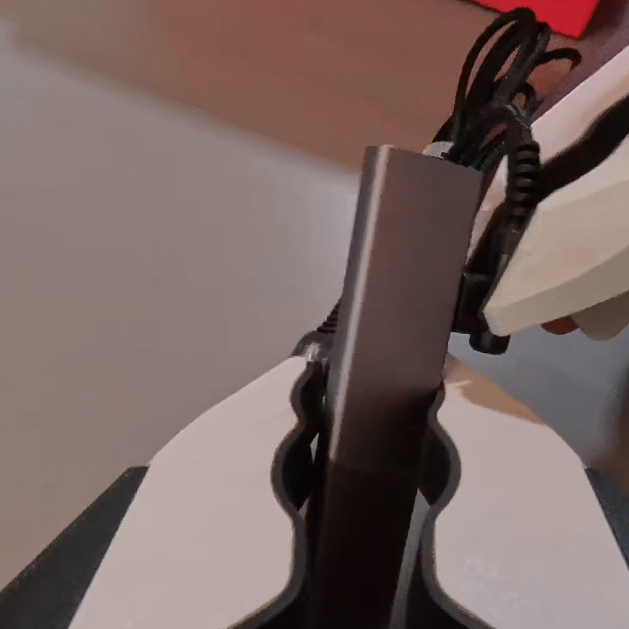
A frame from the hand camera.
Is the angled plug near [477, 303] located more distant from the camera compared to the spot at [145, 525]? -> Yes
Is the spot at [550, 582] located more distant from the camera compared to the slim dark grey hub near [400, 254]? -> No
Is the spot at [361, 324] located more distant from the camera compared to the spot at [624, 560]? -> Yes
Is the spot at [1, 355] located more distant from the camera compared to the spot at [369, 282]? -> Yes
How far away does the spot at [188, 617] sit from the point where this was shot? -> 2.6 in
Compute the norm of the vector from the angled plug near [477, 303] to the slim dark grey hub near [400, 254]. -> 0.8 in
Measure the spot at [145, 525] to the spot at [369, 282], straight line. -> 2.2 in
